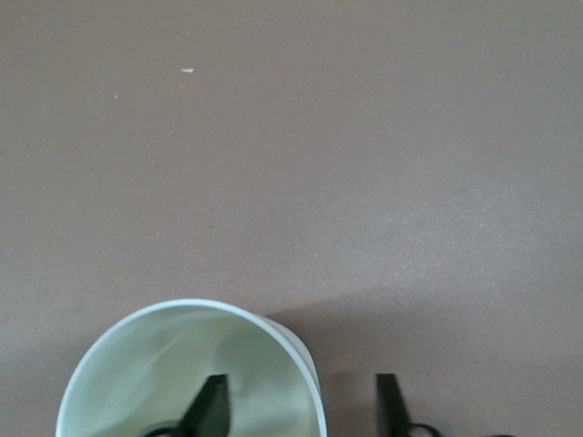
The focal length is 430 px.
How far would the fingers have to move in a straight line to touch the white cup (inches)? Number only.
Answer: 2.3
